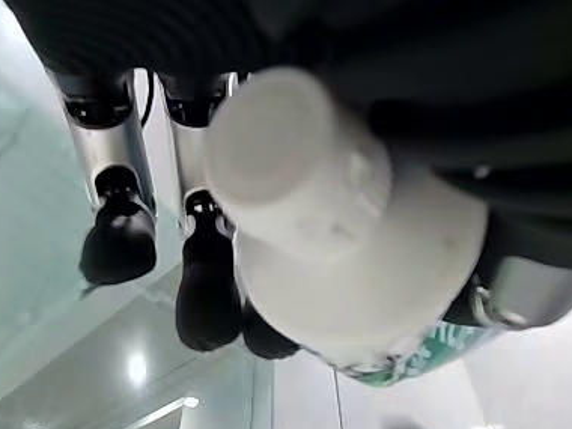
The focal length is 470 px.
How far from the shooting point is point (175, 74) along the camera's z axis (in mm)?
91

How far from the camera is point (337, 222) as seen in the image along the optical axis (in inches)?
2.87

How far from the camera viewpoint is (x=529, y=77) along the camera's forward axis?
4.9 centimetres

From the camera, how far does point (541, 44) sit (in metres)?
0.047

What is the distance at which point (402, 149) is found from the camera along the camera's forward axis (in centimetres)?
6.9

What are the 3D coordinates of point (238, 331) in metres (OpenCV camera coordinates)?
(-0.014, 0.035, 0.136)

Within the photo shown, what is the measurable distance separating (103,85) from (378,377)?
13.1cm

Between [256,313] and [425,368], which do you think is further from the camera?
[425,368]

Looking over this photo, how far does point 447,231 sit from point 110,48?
64mm

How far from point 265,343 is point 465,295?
61 millimetres

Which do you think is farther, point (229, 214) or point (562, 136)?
point (229, 214)

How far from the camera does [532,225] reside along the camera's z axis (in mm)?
68

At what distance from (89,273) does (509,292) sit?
10.8cm

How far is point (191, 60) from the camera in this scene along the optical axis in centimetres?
8.7

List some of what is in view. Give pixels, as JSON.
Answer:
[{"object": "white cap", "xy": [321, 202]}]

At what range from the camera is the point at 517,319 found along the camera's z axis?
9.0 centimetres

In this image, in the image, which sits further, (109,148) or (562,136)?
(109,148)

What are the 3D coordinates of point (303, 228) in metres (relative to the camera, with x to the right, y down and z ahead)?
(0.003, 0.002, 0.073)
